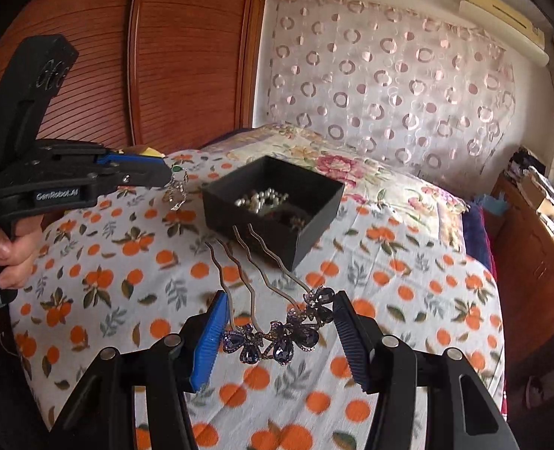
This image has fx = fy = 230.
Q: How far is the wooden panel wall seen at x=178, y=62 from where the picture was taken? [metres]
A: 0.772 m
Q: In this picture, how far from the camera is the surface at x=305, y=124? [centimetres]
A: 209.0 cm
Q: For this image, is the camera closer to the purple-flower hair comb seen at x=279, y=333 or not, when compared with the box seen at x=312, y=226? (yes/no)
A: yes
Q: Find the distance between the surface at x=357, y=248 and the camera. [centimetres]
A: 27.6 cm
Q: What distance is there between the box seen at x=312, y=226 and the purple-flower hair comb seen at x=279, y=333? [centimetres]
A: 14.1 cm
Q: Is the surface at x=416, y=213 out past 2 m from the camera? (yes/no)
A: no
